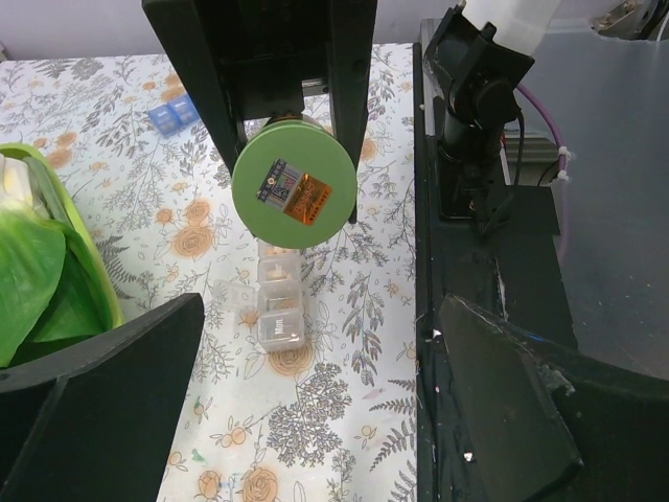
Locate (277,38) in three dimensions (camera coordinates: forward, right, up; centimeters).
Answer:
(19.9, -2.4, 10.6)

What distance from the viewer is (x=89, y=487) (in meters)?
0.081

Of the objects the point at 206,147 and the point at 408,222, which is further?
the point at 206,147

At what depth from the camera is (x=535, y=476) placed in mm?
84

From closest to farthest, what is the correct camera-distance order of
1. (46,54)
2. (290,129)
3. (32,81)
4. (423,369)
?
(290,129) → (423,369) → (32,81) → (46,54)

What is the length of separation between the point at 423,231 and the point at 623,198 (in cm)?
20.8

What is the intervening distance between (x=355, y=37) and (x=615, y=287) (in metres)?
0.328

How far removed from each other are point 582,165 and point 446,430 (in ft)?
1.065

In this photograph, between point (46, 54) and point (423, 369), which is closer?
point (423, 369)

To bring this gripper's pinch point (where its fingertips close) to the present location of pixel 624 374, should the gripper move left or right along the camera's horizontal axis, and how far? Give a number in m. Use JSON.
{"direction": "right", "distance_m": 0.059}

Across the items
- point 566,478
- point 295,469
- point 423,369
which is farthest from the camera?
point 423,369

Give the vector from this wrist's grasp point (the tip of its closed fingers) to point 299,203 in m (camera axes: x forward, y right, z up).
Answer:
(0.012, -0.009, 0.038)

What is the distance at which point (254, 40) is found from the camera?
7.82 inches

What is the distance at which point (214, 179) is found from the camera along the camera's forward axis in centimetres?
48.8

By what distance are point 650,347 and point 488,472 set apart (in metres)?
0.314

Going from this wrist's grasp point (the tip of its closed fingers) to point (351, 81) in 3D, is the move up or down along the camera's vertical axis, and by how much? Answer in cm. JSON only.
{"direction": "up", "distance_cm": 10.1}

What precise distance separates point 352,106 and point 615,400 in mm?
173

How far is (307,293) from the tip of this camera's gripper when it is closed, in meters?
0.242

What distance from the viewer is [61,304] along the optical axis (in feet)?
0.917

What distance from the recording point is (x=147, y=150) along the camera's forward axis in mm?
532

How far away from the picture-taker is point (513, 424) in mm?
94

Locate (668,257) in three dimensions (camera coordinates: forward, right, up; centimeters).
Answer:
(37.2, 31.5, -0.3)

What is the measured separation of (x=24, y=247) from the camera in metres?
0.297

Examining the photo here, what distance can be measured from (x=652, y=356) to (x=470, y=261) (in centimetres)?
15.9

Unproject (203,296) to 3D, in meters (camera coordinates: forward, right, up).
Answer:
(0.400, -0.120, -0.041)

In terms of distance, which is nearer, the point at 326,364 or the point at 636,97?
the point at 326,364

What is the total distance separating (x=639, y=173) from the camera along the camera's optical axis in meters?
0.429
